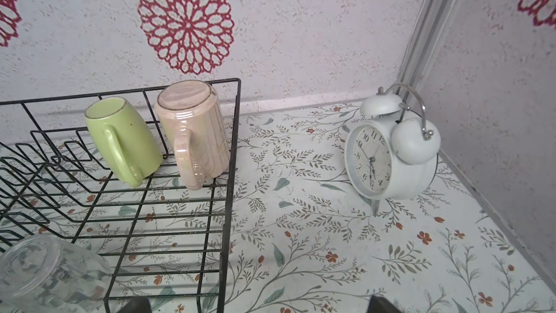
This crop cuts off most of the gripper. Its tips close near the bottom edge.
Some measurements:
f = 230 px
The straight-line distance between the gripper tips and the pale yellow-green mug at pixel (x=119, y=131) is 12.5 inches.
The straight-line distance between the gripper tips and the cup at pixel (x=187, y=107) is 9.8 inches.
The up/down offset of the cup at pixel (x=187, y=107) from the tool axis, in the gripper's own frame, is 1.4 inches up.
